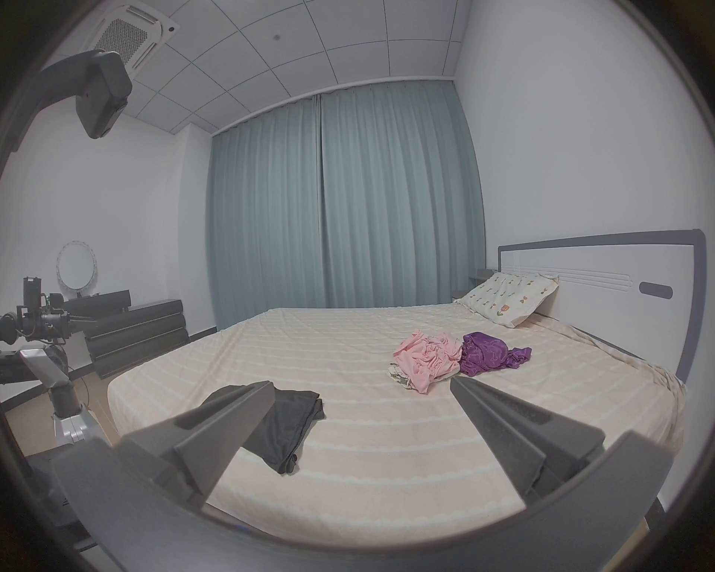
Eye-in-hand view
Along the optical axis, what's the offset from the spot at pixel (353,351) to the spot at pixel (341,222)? Around 1.1 metres deeper.
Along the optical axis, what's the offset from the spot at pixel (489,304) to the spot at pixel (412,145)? Around 0.6 metres deeper.
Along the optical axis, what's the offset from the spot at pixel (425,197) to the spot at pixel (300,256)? Around 0.3 metres deeper.
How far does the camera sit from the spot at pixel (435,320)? It's roughly 1.1 metres from the lens.
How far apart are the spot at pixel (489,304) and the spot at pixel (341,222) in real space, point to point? Best guess: 1.5 metres.
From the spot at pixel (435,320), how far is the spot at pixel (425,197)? Estimated: 1.2 metres.
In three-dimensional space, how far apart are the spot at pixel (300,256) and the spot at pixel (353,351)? Straight line: 1.4 metres.
